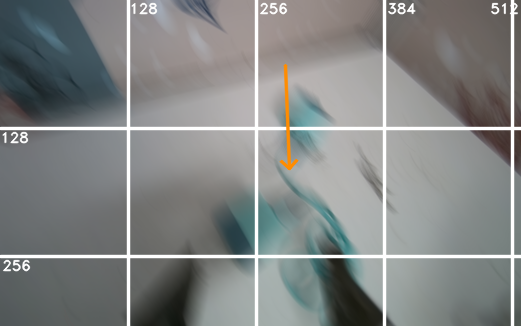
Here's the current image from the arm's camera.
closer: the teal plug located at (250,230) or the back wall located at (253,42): The teal plug.
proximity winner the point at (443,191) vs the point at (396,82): The point at (443,191).
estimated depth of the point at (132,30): 20.1 cm.
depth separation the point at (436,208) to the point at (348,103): 5.9 cm.
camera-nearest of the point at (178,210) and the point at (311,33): The point at (178,210).
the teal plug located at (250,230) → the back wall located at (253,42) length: 27.6 cm.
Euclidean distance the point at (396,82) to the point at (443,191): 21.2 cm.
